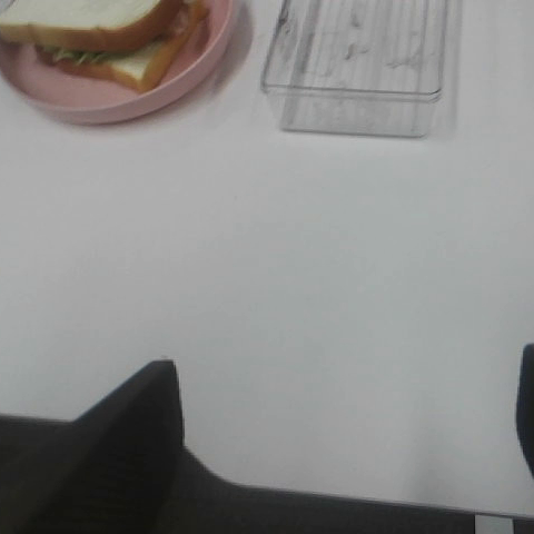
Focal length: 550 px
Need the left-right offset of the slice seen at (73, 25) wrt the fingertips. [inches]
left by 7.8 inches
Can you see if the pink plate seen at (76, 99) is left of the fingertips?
yep
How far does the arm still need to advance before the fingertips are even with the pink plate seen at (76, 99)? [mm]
382 millimetres
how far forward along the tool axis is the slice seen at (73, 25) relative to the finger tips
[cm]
37.0 centimetres
